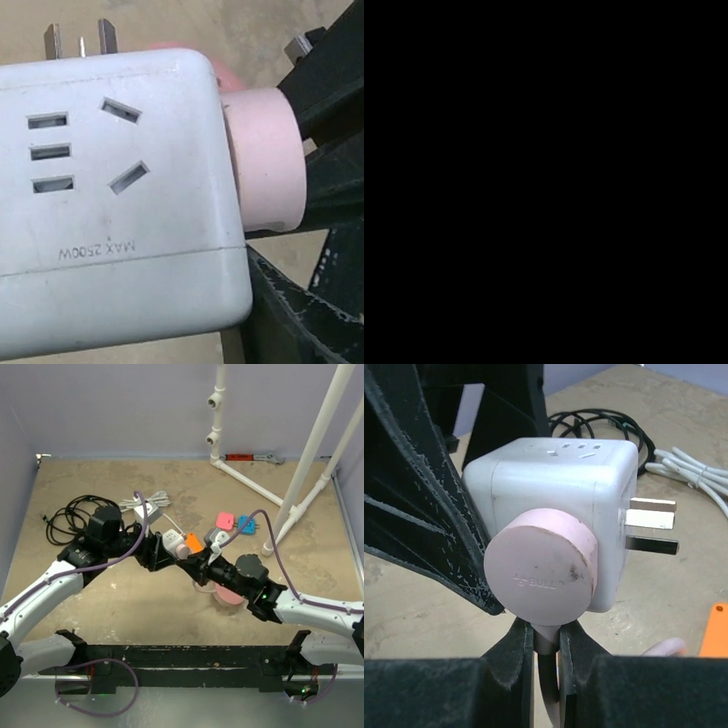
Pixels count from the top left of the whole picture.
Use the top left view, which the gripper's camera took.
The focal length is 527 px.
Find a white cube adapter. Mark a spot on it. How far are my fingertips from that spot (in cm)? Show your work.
Where the fingertips would meet: at (120, 249), depth ≈ 14.8 cm
White cube adapter: at (93, 195), depth ≈ 9.9 cm
Forward = object depth − fingertip depth = 9.9 − 14.8 = -4.9 cm
Right of the fingertips ≈ -0.2 cm
Down from the fingertips ≈ -1.8 cm
Straight-line distance = √(forward² + right² + down²) = √((-4.9)² + (-0.2)² + (-1.8)²) = 5.2 cm
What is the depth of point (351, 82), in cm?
14.3
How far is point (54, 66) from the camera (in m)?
0.106
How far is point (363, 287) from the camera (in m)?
0.417
